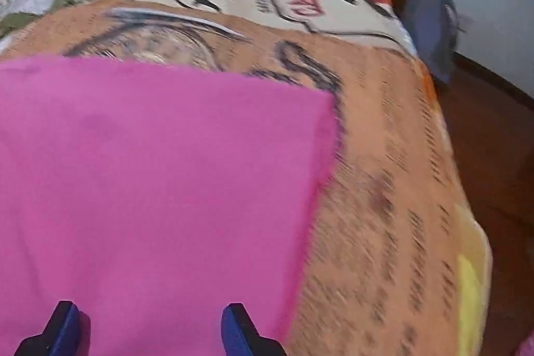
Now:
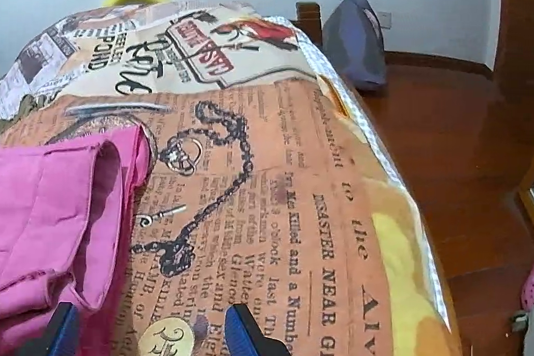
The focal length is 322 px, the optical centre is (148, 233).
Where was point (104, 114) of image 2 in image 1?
[158, 24]
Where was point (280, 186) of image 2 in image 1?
[377, 187]
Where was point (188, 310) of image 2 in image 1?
hidden
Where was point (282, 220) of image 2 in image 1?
[376, 241]
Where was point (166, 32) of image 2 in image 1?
out of view
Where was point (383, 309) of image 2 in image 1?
out of view
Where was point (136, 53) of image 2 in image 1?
out of view
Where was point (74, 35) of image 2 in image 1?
out of view
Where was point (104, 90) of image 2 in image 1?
out of view
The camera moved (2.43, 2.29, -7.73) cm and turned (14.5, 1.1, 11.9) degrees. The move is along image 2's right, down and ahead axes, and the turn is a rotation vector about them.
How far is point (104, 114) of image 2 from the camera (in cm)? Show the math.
In image 1: (158, 24)
Lens distortion: too large to triangulate
Depth by eye ≈ 35.4 cm
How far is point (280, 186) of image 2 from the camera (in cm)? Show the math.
In image 1: (377, 187)
Lens distortion: too large to triangulate
Depth by eye ≈ 24.0 cm
